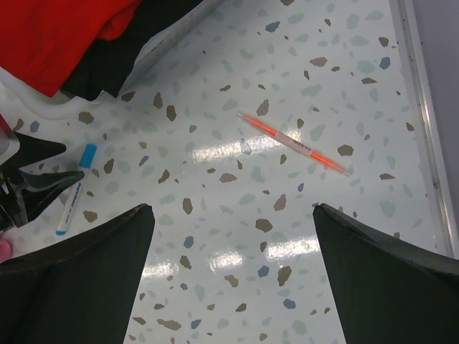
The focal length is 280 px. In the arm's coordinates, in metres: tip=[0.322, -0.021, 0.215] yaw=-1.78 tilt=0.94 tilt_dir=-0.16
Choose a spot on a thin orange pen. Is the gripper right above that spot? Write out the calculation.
Thin orange pen: at (280, 136)
Where the gripper would land: (245, 200)
Gap right in the image ≈ 0.042 m
Gap up in the image ≈ 0.078 m
Image right, in the arm's axes = (cos(yaw), sin(yaw)) = (cos(-1.78), sin(-1.78)) = (-0.208, -0.978)
Image up, in the arm's axes = (-sin(yaw), cos(yaw)) = (0.978, -0.208)
Move = gap right × image right + gap up × image up = 0.042 × (-0.208, -0.978) + 0.078 × (0.978, -0.208) = (0.068, -0.057) m
New position = tip + move = (0.322, -0.021) + (0.068, -0.057) = (0.390, -0.078) m
Length of the move = √(0.068² + (-0.057)²) = 0.089 m
Lined up (within 0.02 m)? 0.089 ≥ 0.02, so no
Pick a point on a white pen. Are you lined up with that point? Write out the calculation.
White pen: at (90, 150)
Where the gripper would land: (245, 200)
Gap right in the image ≈ -0.199 m
Gap up in the image ≈ 0.063 m
Image right, in the arm's axes = (cos(yaw), sin(yaw)) = (cos(-1.78), sin(-1.78)) = (-0.208, -0.978)
Image up, in the arm's axes = (-sin(yaw), cos(yaw)) = (0.978, -0.208)
Move = gap right × image right + gap up × image up = -0.199 × (-0.208, -0.978) + 0.063 × (0.978, -0.208) = (0.103, 0.182) m
New position = tip + move = (0.322, -0.021) + (0.103, 0.182) = (0.425, 0.161) m
Length of the move = √(0.103² + 0.182²) = 0.209 m
Lined up (within 0.02 m)? 0.209 ≥ 0.02, so no
